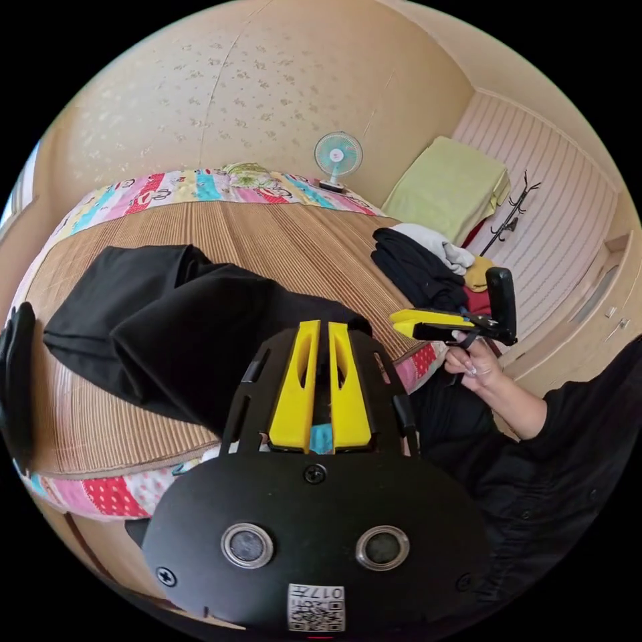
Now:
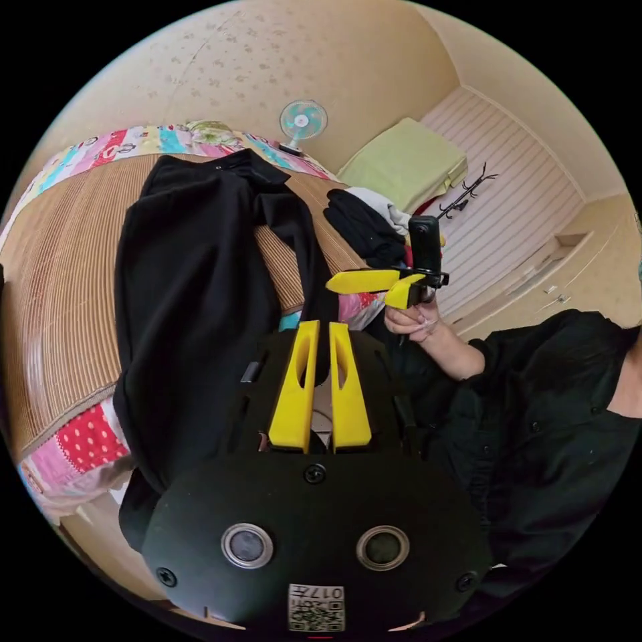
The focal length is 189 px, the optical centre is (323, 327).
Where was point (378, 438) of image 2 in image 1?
on the gripper
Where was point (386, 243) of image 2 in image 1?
[445, 288]
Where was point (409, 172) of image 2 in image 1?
[454, 196]
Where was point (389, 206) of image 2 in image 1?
[444, 244]
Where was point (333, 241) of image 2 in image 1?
[382, 292]
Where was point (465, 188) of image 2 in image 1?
[513, 205]
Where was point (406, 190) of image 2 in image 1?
[455, 216]
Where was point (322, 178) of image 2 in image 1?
[367, 214]
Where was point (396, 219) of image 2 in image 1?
[453, 257]
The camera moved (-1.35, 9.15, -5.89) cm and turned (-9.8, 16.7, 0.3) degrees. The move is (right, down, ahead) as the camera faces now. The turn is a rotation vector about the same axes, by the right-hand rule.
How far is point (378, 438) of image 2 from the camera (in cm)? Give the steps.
In image 1: it moves with the camera, so can't triangulate
Depth ~ 6.1 cm
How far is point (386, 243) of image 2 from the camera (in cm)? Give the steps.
In image 1: (445, 288)
Lens distortion: too large to triangulate
Depth ~ 63.0 cm
